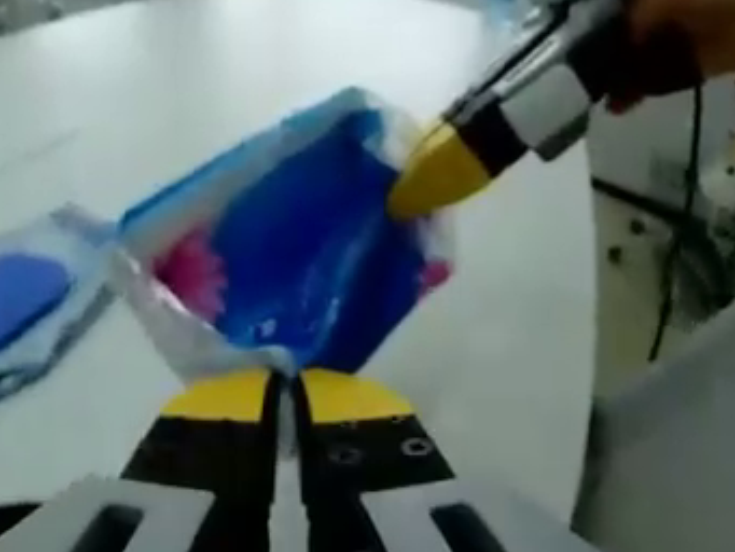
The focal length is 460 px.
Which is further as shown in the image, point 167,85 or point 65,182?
point 167,85

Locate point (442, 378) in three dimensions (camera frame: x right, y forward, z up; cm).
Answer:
(5.1, 29.6, -6.8)

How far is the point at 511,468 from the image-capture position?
0.825ft

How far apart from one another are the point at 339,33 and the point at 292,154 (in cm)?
89.9

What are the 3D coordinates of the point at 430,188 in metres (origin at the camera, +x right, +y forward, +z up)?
(0.025, 0.181, 0.034)

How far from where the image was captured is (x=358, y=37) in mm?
909

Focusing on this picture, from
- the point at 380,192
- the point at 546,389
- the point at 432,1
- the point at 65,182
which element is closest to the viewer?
the point at 380,192

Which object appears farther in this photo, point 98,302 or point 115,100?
point 115,100

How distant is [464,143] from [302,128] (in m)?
0.062

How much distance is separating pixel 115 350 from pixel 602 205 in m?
2.344

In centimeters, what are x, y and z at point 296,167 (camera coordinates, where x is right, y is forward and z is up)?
(-2.5, 16.0, 3.9)

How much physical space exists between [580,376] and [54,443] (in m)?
0.342

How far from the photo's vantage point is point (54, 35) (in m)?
0.698

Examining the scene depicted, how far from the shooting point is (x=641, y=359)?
141.3cm

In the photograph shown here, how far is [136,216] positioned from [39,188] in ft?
1.100

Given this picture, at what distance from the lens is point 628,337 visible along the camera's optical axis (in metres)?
1.485

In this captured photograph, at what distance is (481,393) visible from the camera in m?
0.291

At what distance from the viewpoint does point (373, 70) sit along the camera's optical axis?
73.9 cm

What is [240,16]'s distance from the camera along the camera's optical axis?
0.942m

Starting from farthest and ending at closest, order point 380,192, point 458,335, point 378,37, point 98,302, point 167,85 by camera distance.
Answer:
point 378,37, point 167,85, point 458,335, point 98,302, point 380,192

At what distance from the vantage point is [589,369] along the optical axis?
1.039ft

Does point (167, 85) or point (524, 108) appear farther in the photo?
point (167, 85)

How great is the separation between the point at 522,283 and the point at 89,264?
1.129 ft
